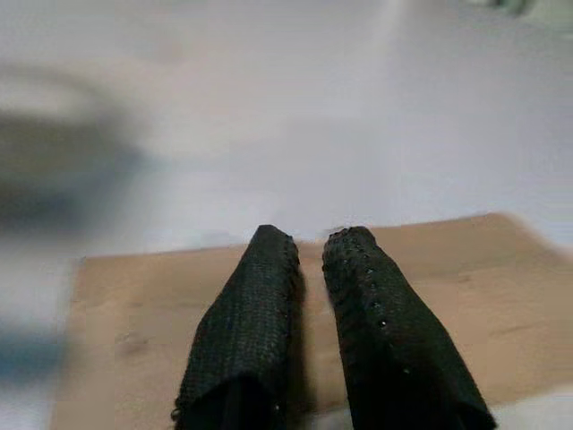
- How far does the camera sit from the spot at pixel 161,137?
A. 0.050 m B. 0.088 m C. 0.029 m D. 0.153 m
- D.
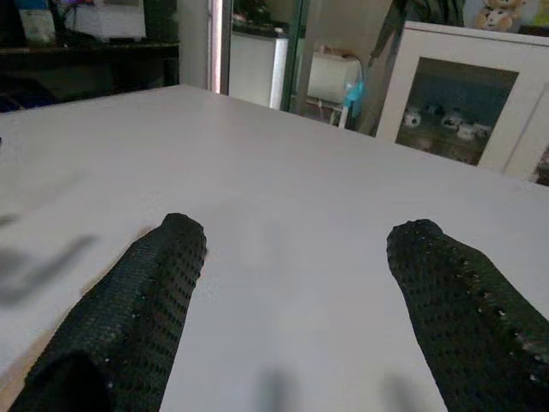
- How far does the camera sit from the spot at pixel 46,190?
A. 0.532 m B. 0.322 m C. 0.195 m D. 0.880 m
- B.
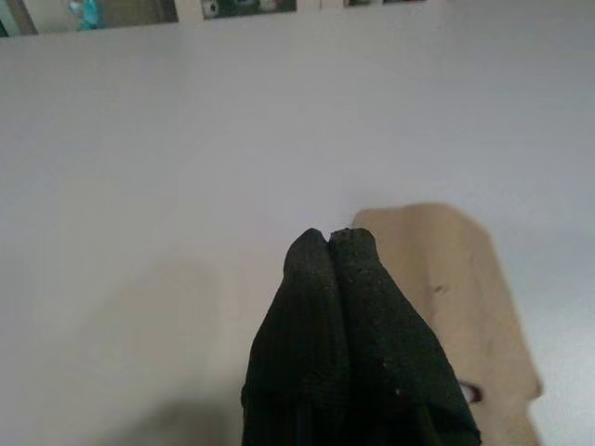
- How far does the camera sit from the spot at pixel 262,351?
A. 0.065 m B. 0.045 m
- A.
